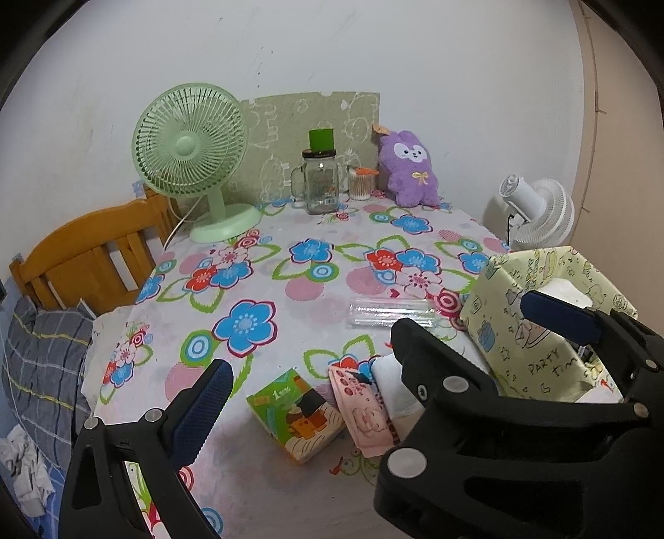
What distance separates the spot at (434, 196) from the camera? Round it.
0.56 m
What's the depth of the spot at (130, 284) in this frame? Round it.
0.64 m
Depth-wise, how much farther is the spot at (482, 112) than the spot at (353, 291)? Round it.
0.22 m
What is the distance between the camera and the small green picture box near (297, 417)? Round it.
0.18 m
Looking at this photo, would you say the spot at (170, 278) is nearer to the camera than the spot at (367, 452)? (yes/no)
no
What depth would a depth sensor at the camera report for the spot at (332, 468)? Round it.
0.17 m
